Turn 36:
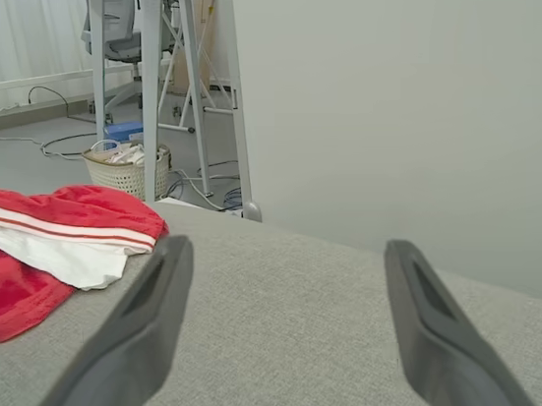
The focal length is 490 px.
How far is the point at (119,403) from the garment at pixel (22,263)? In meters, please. 0.39m.
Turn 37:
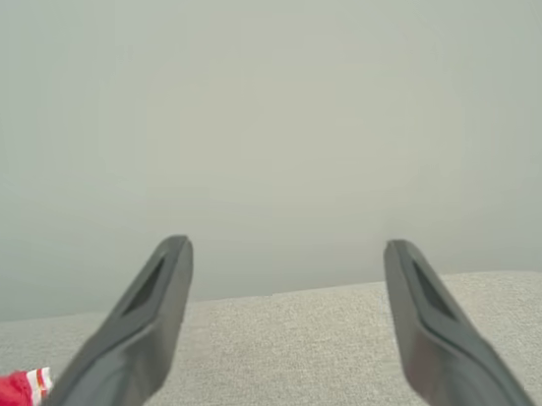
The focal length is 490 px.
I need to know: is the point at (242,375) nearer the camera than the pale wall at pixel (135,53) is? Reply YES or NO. YES.
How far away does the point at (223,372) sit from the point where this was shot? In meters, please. 0.35m.
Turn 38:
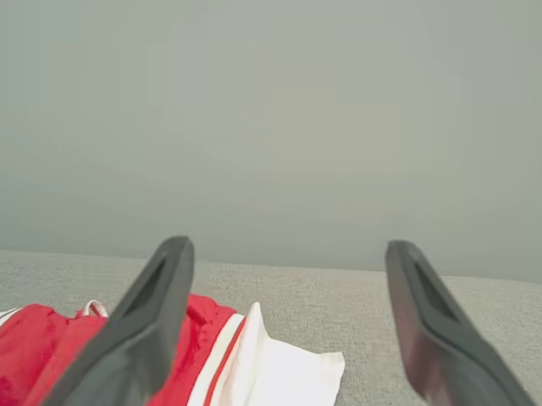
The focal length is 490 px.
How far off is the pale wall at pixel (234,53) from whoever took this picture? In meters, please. 0.56m.
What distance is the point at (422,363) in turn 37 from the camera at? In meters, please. 0.08m.
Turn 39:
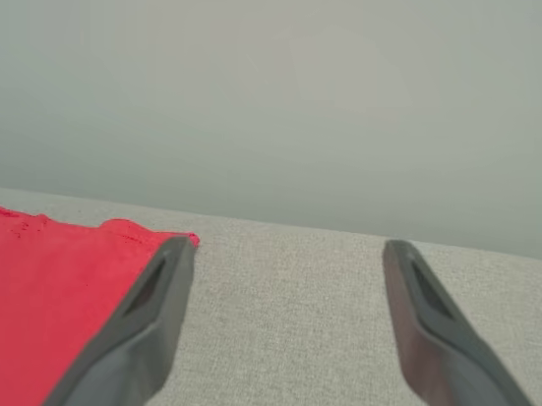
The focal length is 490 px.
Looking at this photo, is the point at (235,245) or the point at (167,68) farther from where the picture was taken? The point at (167,68).
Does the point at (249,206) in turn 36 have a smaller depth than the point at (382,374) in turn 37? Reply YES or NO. NO.
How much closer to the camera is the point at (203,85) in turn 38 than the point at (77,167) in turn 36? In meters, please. 1.49m.
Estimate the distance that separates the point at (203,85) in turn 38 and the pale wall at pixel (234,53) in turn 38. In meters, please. 0.05m.
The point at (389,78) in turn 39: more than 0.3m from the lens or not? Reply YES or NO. YES.
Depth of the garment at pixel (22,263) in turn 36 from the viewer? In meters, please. 0.41m.
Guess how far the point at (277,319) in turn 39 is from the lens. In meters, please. 0.36m.
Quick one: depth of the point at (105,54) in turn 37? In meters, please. 0.56m.
